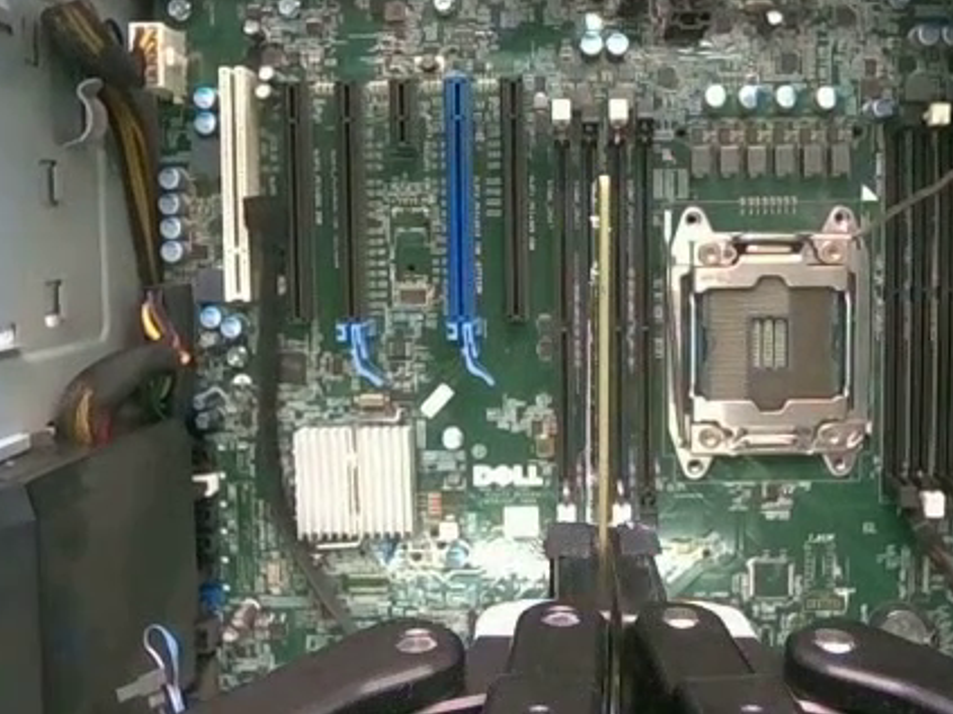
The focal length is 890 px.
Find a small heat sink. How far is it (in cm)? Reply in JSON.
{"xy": [352, 478], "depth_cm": 33.8}
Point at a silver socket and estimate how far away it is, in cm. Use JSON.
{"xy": [762, 338], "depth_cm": 33.7}
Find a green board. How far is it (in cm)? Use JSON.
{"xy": [404, 314], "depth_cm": 34.0}
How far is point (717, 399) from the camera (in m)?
0.34
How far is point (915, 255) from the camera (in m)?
0.34
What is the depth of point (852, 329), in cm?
33.7
